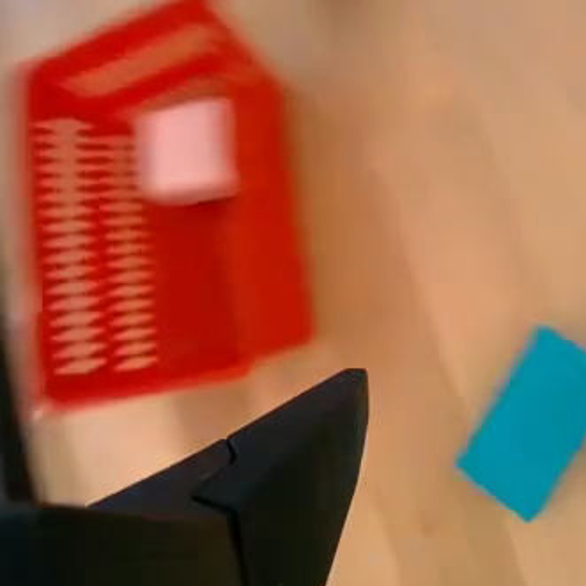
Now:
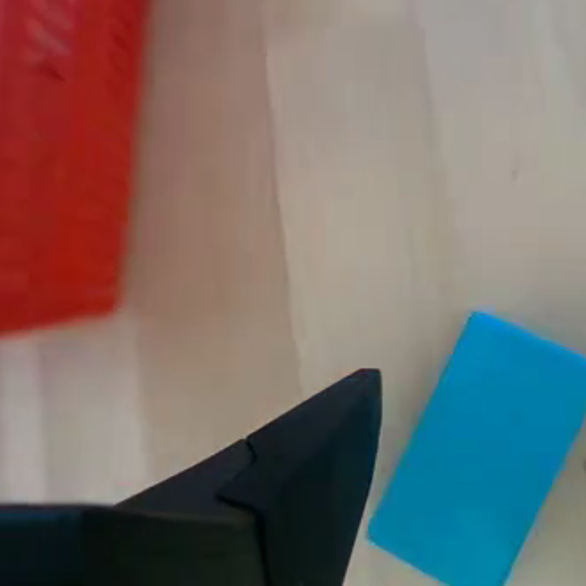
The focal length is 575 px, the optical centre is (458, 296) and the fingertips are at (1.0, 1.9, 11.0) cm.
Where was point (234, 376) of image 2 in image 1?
[400, 370]
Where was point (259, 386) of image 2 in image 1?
[417, 375]
